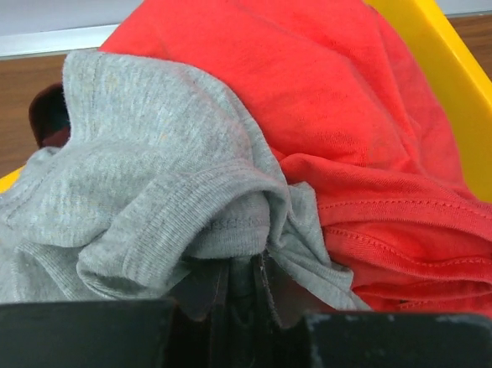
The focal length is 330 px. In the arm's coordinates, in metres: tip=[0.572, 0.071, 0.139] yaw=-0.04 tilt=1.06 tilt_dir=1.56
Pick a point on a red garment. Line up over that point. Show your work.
Red garment: pixel (337, 95)
Spot straight below the gripper: (242, 246)
Error right in the image ~ 0.042 m
Error up in the image ~ 0.062 m
Image right, in the arm's axes = (cos(yaw), sin(yaw)) = (cos(-0.04), sin(-0.04)) = (0.999, -0.040)
Image up, in the arm's axes = (-sin(yaw), cos(yaw)) = (0.040, 0.999)
Move = error right * image right + error up * image up = 0.042 * (0.999, -0.040) + 0.062 * (0.040, 0.999) = (0.044, 0.060) m
Target = tip + move = (0.572, 0.071) + (0.044, 0.060) = (0.616, 0.131) m
Distance to move = sqrt(0.044**2 + 0.060**2) = 0.074 m
Lined up before moving (within 0.02 m)? 0.074 >= 0.02, so no
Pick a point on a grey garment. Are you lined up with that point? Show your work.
Grey garment: pixel (166, 173)
Spot straight below the gripper: (242, 246)
Error right in the image ~ -0.019 m
Error up in the image ~ 0.017 m
Image right, in the arm's axes = (cos(yaw), sin(yaw)) = (cos(-0.04), sin(-0.04)) = (0.999, -0.040)
Image up, in the arm's axes = (-sin(yaw), cos(yaw)) = (0.040, 0.999)
Move = error right * image right + error up * image up = -0.019 * (0.999, -0.040) + 0.017 * (0.040, 0.999) = (-0.018, 0.018) m
Target = tip + move = (0.572, 0.071) + (-0.018, 0.018) = (0.554, 0.089) m
Distance to move = sqrt((-0.018)**2 + 0.018**2) = 0.025 m
Lined up (within 0.02 m)? 0.025 >= 0.02, so no
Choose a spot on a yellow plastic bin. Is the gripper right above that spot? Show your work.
Yellow plastic bin: pixel (474, 105)
Spot straight below the gripper: (242, 246)
Error right in the image ~ 0.153 m
Error up in the image ~ 0.098 m
Image right, in the arm's axes = (cos(yaw), sin(yaw)) = (cos(-0.04), sin(-0.04)) = (0.999, -0.040)
Image up, in the arm's axes = (-sin(yaw), cos(yaw)) = (0.040, 0.999)
Move = error right * image right + error up * image up = 0.153 * (0.999, -0.040) + 0.098 * (0.040, 0.999) = (0.157, 0.092) m
Target = tip + move = (0.572, 0.071) + (0.157, 0.092) = (0.729, 0.163) m
Distance to move = sqrt(0.157**2 + 0.092**2) = 0.182 m
Lined up (within 0.02 m)? 0.182 >= 0.02, so no
